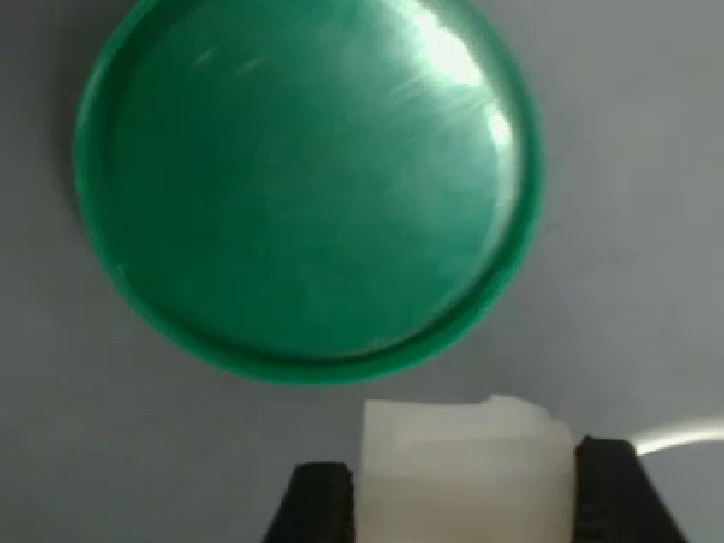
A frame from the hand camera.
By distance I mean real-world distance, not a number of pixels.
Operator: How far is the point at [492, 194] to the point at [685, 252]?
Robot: approx. 4.2 centimetres
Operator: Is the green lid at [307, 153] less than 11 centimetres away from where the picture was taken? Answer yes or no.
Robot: no
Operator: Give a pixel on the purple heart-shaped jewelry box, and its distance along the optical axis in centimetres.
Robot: no purple heart-shaped jewelry box visible
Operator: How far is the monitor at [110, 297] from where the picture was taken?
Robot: not in this picture
